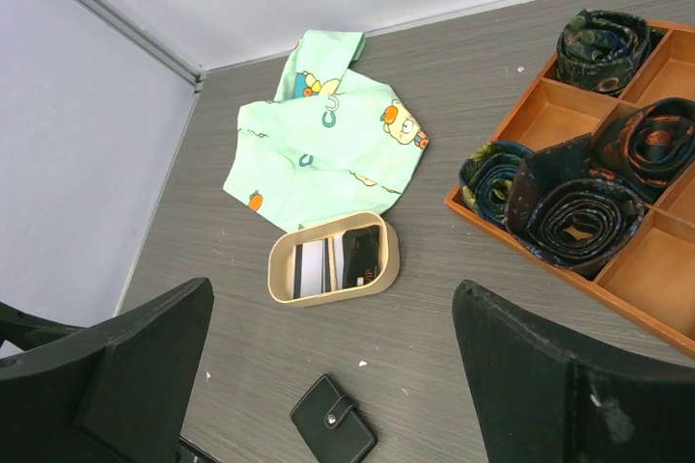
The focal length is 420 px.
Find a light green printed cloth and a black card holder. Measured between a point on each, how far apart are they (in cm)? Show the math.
Light green printed cloth: pixel (332, 140), depth ≈ 64.7 cm
Black card holder: pixel (341, 441), depth ≈ 47.9 cm
Difference across the image ≈ 38.5 cm
Depth difference = 64.7 - 47.9 = 16.8 cm
Total distance = √(difference across the image² + depth difference²) = √(38.5² + 16.8²) = 42.0 cm
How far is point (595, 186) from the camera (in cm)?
37.8
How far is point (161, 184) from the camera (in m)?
0.928
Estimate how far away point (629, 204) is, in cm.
35.7
